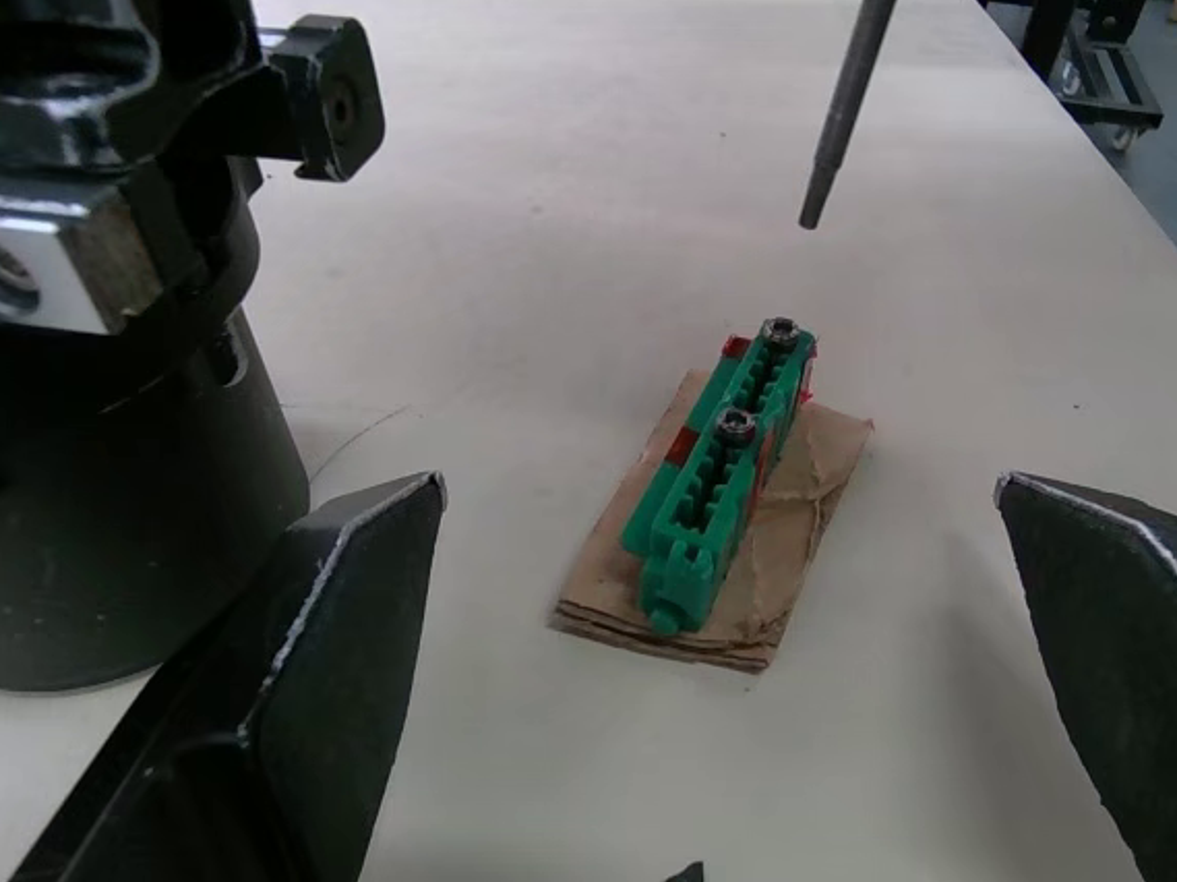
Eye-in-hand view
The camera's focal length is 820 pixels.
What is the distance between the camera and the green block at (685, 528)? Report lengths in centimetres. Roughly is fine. Along the camera's viewing axis, the green block at (685, 528) is 9 centimetres out.
